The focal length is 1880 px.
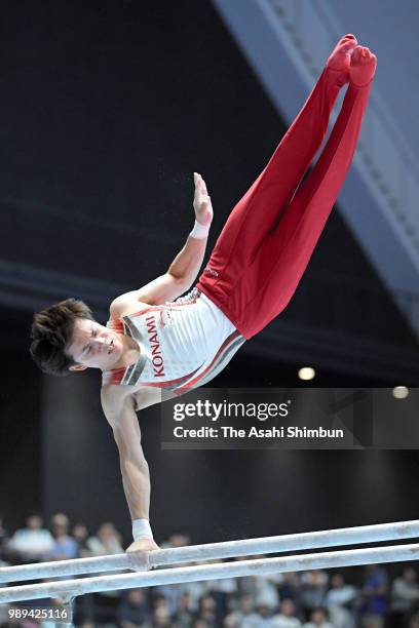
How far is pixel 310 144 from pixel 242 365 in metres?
10.9

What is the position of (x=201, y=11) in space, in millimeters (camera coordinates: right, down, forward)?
(-73, -2884, 17948)

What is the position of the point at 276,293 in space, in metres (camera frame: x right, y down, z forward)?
(0.27, -0.08, 7.43)

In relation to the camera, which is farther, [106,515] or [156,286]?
[106,515]

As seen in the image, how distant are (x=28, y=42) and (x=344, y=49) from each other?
34.5 feet

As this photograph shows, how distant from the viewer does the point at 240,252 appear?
745cm

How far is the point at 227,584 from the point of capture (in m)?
16.8

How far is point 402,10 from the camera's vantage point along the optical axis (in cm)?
1809

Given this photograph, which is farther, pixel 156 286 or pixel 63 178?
pixel 63 178

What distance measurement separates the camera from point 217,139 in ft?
59.3

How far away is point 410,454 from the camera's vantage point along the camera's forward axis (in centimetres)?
1807

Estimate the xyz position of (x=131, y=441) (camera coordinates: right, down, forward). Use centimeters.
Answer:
(-29, 48, 705)

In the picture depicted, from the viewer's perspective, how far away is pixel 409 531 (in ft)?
18.7

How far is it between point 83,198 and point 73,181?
0.19 m

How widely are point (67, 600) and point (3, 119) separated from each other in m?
10.7

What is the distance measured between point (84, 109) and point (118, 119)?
352 millimetres

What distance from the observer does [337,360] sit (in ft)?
61.0

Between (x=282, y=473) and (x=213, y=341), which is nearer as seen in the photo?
(x=213, y=341)

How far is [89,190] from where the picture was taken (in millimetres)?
17902

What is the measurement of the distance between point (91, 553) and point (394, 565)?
3142 mm

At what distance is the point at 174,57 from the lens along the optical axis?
17.9 meters
